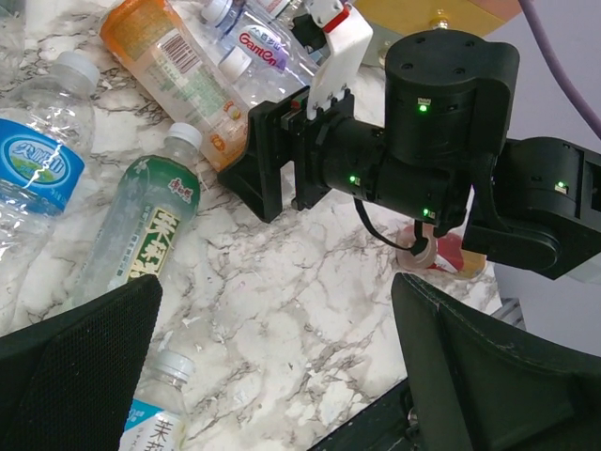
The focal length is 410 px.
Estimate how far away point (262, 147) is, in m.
0.294
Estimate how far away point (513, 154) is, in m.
0.265
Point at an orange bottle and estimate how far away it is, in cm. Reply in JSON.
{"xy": [143, 38], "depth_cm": 32.7}
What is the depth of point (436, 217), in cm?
27.6
